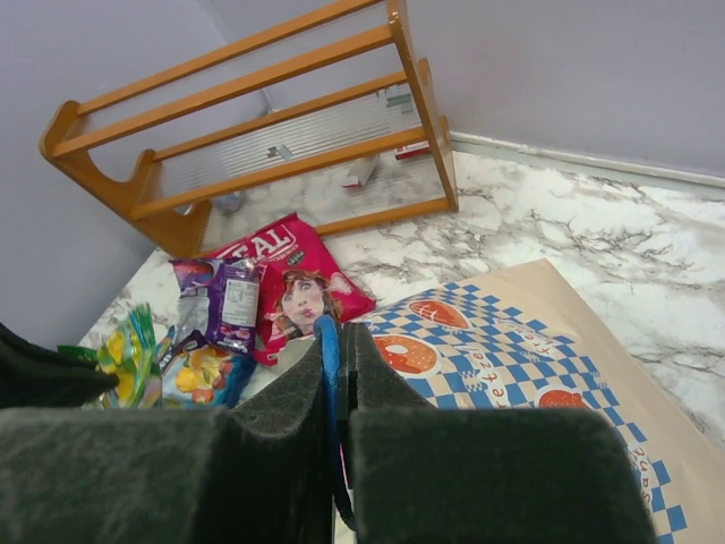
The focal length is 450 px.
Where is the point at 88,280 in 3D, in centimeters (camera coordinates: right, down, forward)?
(-52.2, 1.2, 83.7)

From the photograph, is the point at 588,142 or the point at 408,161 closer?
the point at 588,142

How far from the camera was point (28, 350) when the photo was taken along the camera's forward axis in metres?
0.383

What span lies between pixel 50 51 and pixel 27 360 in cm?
55.4

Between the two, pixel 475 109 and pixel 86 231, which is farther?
pixel 86 231

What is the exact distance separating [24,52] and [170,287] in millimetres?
414

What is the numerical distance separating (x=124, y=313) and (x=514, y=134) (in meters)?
0.746

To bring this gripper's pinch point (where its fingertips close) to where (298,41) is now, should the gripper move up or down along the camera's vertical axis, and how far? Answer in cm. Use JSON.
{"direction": "up", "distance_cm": 29.1}

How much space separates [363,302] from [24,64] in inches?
24.40

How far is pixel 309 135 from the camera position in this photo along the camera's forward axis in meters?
0.639

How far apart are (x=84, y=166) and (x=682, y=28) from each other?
28.98 inches

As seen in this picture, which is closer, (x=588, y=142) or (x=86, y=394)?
(x=86, y=394)

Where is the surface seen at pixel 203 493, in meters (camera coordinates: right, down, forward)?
(-0.011, 0.015, 0.030)

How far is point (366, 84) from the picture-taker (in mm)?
652

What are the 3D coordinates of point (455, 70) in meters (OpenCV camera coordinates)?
(0.134, -0.297, 0.649)

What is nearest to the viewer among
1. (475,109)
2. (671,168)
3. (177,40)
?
(671,168)

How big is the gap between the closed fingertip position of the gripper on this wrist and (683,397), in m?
0.451

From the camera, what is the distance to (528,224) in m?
0.608

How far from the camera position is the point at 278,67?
0.476m

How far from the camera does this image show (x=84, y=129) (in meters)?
0.619

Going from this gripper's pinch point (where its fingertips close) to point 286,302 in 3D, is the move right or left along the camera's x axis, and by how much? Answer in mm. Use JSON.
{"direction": "left", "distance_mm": 100}

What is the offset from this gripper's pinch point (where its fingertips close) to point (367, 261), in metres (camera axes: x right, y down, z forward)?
(0.011, -0.038, 0.525)

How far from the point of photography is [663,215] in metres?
0.546

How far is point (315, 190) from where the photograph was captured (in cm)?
79.9

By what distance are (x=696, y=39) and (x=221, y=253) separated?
0.632m

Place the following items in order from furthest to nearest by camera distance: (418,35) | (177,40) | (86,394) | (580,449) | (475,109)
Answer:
(177,40) → (475,109) → (418,35) → (86,394) → (580,449)

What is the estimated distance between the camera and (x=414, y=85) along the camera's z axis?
48.4 centimetres
